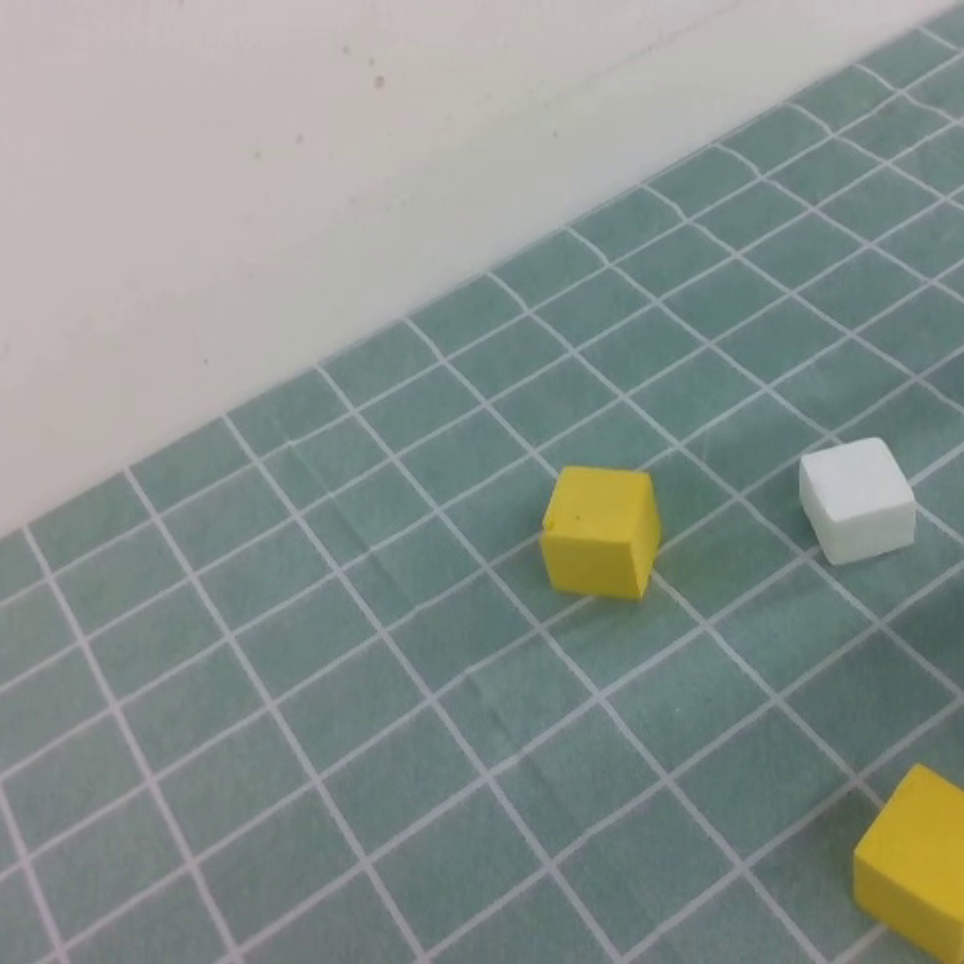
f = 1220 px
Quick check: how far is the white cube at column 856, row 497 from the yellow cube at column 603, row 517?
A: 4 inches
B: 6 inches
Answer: A
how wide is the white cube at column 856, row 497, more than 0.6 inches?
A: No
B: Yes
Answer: B
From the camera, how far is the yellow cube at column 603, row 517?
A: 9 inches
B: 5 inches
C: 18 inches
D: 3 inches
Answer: C
